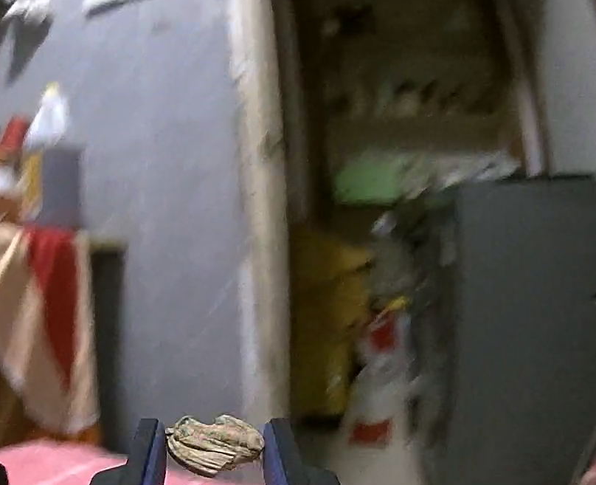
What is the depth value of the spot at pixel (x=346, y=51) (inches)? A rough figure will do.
Somewhere near 76 in.
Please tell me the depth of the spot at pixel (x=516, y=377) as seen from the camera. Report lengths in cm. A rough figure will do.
Approximately 93 cm.
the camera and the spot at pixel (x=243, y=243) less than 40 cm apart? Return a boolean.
false
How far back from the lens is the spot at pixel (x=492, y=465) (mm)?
About 938 mm.
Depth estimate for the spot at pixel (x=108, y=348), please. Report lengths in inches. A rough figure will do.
The camera is 29 in from the spot at pixel (x=108, y=348).
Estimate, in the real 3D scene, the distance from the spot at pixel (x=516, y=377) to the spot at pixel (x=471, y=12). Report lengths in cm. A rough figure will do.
Approximately 164 cm.
